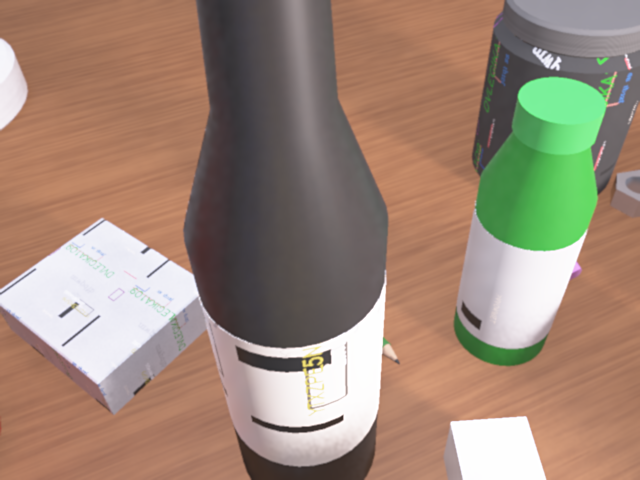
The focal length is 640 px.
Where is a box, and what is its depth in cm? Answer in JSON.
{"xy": [105, 312], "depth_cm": 30.4}
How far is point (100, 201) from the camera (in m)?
0.40
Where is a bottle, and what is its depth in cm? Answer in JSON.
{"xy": [529, 222], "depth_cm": 24.2}
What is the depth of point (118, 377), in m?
0.29
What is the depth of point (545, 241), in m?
0.25
